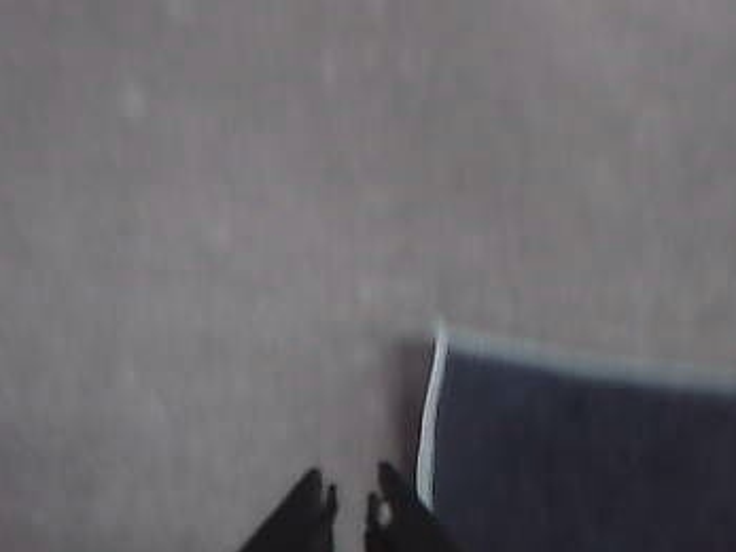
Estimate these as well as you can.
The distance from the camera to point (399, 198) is 473 millimetres.
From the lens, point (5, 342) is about 362 millimetres away.
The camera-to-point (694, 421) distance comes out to 446 millimetres.
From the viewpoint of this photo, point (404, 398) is 405 millimetres away.
